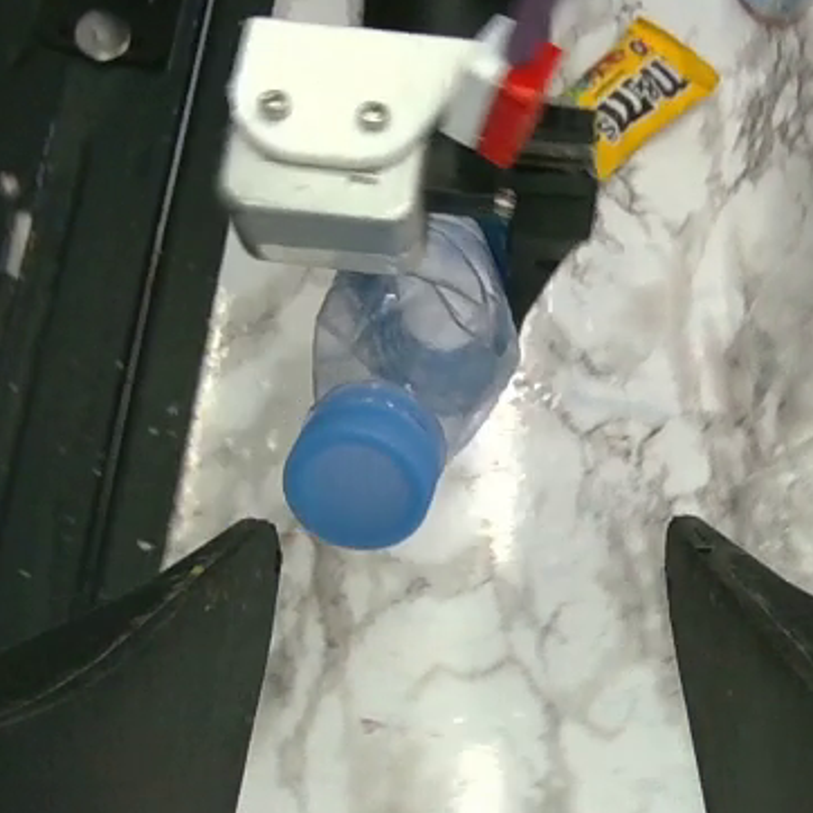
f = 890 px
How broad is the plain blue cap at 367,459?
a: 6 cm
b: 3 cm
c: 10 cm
b: 3 cm
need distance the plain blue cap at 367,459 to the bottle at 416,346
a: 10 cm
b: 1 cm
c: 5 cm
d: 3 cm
c: 5 cm
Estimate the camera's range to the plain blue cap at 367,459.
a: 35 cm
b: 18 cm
b: 18 cm
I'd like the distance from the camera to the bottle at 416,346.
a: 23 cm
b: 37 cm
a: 23 cm
